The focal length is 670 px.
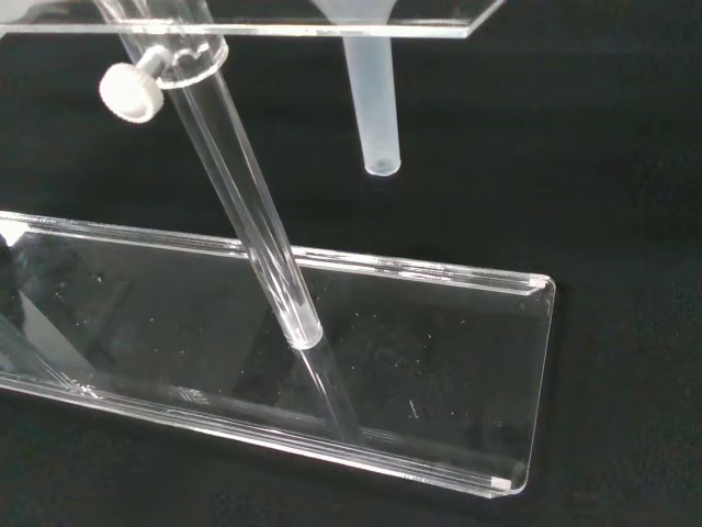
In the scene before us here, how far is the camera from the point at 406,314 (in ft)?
0.97

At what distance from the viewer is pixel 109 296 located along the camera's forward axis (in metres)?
0.34

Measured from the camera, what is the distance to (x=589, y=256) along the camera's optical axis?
0.977 ft

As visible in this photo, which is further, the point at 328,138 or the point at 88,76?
the point at 88,76

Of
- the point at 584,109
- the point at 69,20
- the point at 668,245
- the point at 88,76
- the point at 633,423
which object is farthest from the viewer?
the point at 88,76

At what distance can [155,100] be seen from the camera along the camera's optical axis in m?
0.17

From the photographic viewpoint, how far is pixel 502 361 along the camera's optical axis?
0.892 ft

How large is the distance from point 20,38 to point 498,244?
1.413ft

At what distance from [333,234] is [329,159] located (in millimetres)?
57

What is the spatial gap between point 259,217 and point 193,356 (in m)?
0.10

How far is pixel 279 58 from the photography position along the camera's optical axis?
44.6cm

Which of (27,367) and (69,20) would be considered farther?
(27,367)

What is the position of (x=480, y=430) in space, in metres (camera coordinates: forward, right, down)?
(0.255, 0.048, 0.063)

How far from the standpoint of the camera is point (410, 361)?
28.0cm

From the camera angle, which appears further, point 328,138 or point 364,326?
point 328,138

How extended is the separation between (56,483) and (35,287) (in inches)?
4.59

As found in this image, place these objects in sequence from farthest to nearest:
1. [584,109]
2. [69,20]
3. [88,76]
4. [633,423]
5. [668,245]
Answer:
[88,76] → [584,109] → [668,245] → [633,423] → [69,20]

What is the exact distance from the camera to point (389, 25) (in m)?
0.14

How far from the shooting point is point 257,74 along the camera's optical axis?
1.442 ft

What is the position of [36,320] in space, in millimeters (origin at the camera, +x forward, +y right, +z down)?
(336, -158, 28)

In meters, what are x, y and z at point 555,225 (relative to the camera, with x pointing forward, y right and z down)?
(0.313, 0.094, -0.018)

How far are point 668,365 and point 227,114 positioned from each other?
18.8 cm

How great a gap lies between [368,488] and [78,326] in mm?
168
